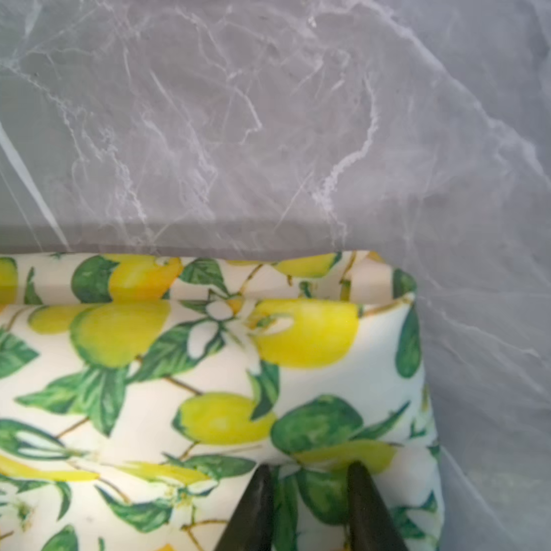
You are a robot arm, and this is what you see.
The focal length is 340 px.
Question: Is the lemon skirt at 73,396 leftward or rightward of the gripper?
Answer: left

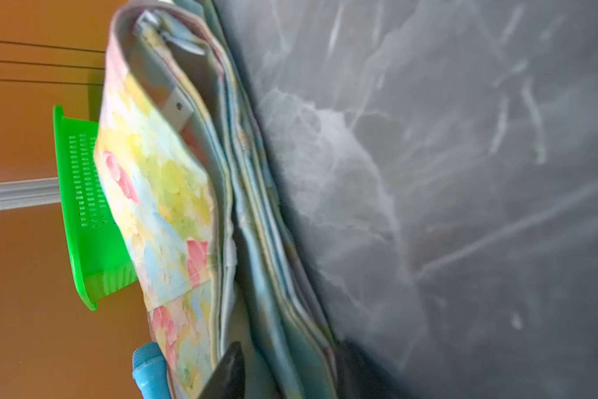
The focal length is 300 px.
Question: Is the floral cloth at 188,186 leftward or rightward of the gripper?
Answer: left

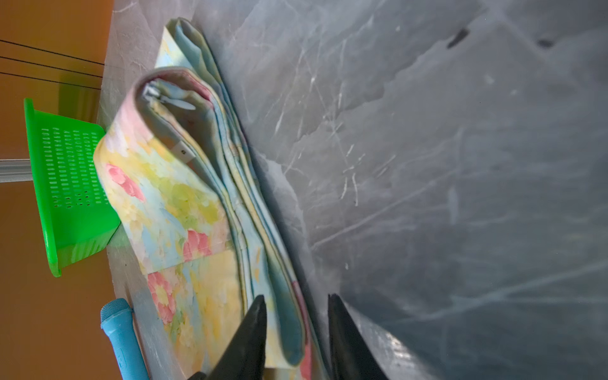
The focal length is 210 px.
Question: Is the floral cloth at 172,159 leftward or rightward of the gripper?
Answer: left

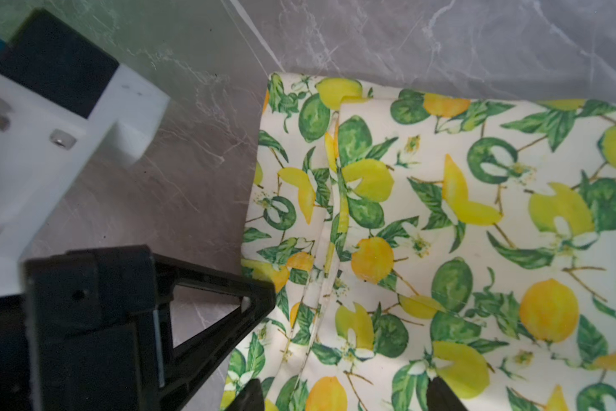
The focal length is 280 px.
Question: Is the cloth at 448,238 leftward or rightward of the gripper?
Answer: right

